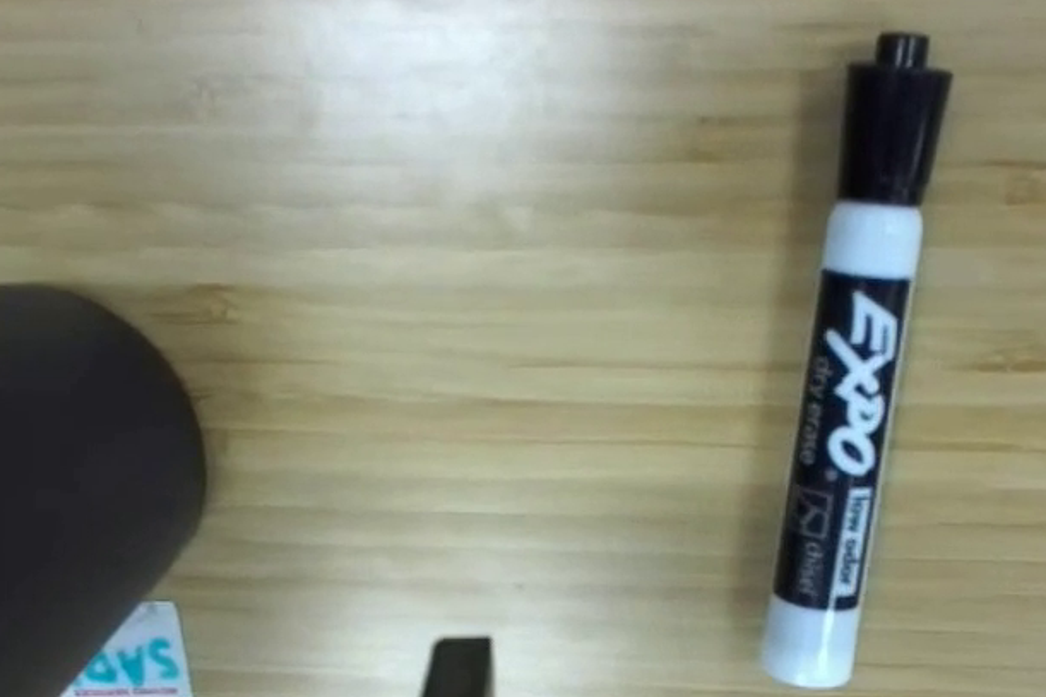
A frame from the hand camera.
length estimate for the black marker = 124 mm.
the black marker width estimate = 17 mm.
